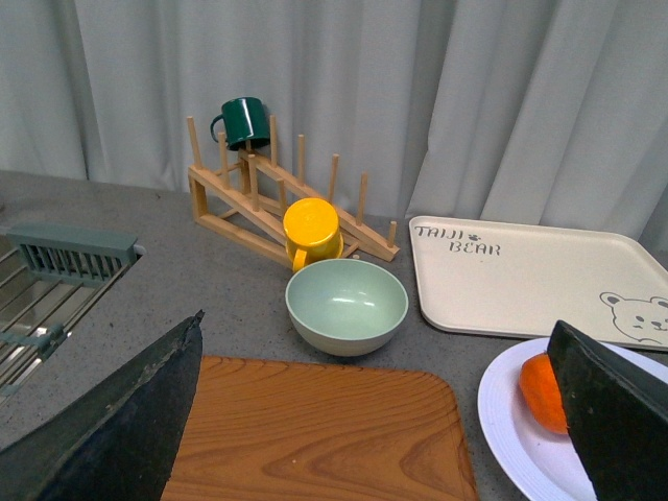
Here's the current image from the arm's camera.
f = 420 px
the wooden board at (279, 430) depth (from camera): 14.8 in
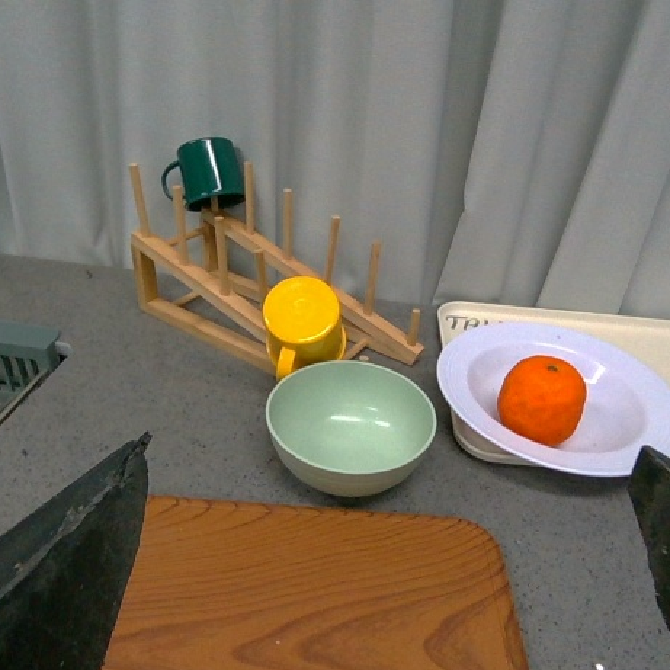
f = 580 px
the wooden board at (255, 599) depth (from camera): 14.8 in
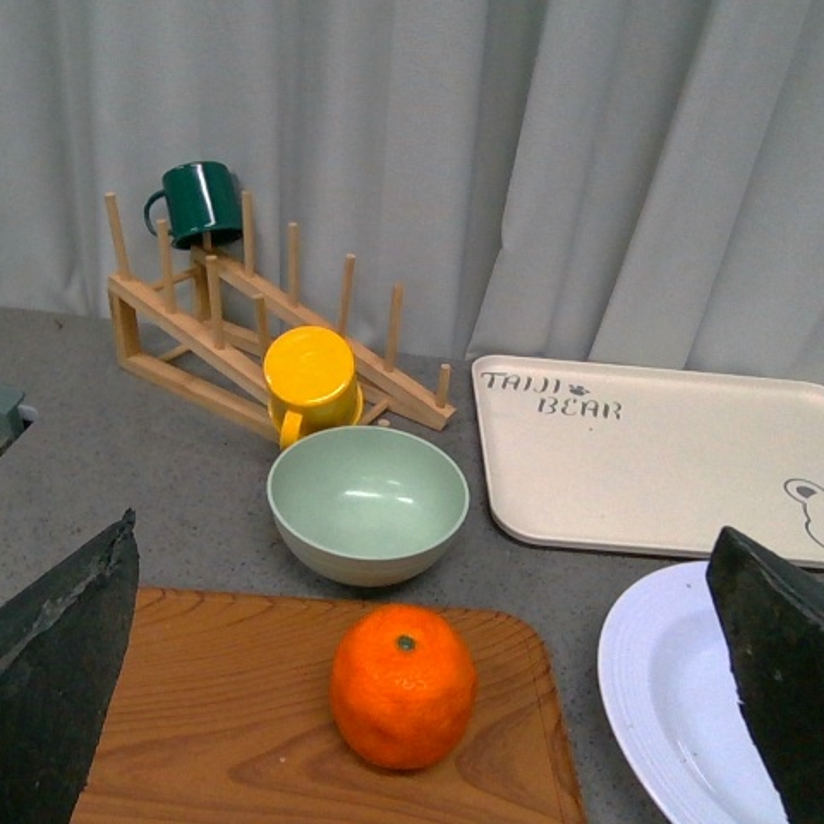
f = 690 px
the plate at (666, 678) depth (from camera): 15.9 in
